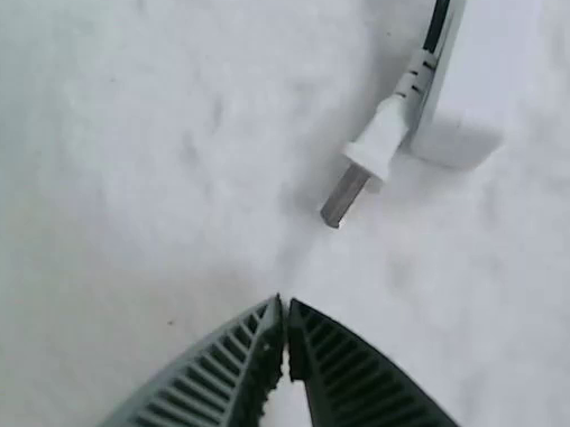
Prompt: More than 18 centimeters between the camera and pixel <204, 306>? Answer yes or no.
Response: no

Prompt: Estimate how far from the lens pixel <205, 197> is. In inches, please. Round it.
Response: 6 inches

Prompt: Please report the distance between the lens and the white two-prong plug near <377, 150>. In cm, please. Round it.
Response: 14 centimeters

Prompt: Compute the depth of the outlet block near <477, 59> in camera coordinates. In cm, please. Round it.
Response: 13 centimeters

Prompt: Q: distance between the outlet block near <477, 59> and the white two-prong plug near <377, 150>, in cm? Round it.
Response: 3 centimeters

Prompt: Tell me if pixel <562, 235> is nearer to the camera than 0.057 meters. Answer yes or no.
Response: no

